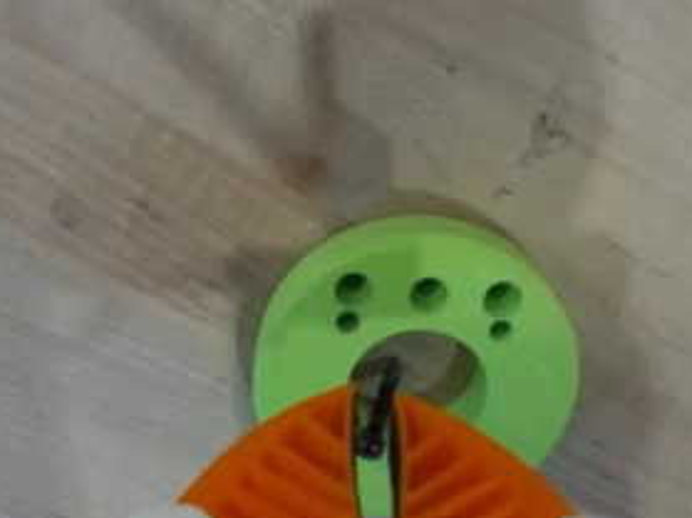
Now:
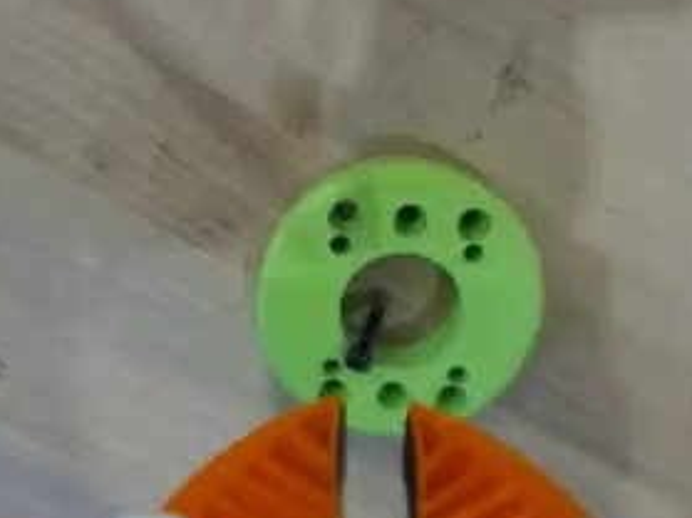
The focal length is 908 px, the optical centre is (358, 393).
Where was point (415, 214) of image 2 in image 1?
[435, 287]
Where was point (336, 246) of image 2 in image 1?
[343, 322]
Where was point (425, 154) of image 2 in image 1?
[445, 213]
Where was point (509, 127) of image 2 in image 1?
[543, 179]
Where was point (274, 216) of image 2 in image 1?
[270, 279]
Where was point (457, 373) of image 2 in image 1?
hidden
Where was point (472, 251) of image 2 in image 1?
[499, 327]
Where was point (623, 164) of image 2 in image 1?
[673, 219]
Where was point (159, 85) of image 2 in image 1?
[135, 135]
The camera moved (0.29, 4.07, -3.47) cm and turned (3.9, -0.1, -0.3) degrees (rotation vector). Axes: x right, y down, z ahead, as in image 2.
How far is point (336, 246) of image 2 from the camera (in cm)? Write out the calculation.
Same point in image 1: (343, 322)
Lens distortion: small
Corrected for the turn = (343, 322) rotated by (-3.9, 0.1, 0.3) degrees = (345, 384)
Shift in y = 384 - 246 = 138 px
Pixels from centre = 384 - 393 = -9 px
Depth = (focal length × move down - pixels from centre × move ahead) / shift = (908 × 4.07 - (-9) × (-3.47)) / 138 = (3695.56 - 31.23) / 138 = 3664.33 / 138 = 26.6 cm
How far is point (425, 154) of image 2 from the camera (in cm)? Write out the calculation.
Same point in image 1: (445, 213)
Lens distortion: small
Corrected for the turn = (445, 213) rotated by (-3.9, 0.1, 0.3) degrees = (446, 277)
Shift in y = 277 - 154 = 123 px
Pixels from centre = 277 - 393 = -116 px
Depth = (focal length × move down - pixels from centre × move ahead) / shift = (908 × 4.07 - (-116) × (-3.47)) / 123 = (3695.56 - 402.52) / 123 = 3293.04 / 123 = 26.8 cm
